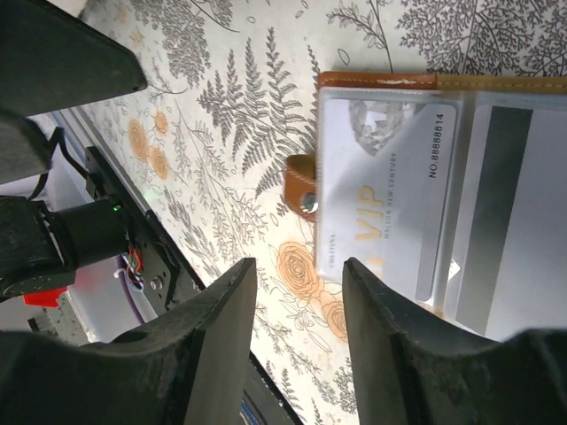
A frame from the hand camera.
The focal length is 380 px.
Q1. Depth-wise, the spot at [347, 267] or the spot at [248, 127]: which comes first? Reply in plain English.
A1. Of the two, the spot at [347, 267] and the spot at [248, 127], the one nearest the camera is the spot at [347, 267].

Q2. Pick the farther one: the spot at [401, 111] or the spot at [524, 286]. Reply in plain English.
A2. Measured from the camera, the farther of the spot at [401, 111] and the spot at [524, 286] is the spot at [401, 111].

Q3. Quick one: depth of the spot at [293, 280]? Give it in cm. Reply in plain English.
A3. Relative to the camera, the spot at [293, 280] sits at a depth of 24.8 centimetres.

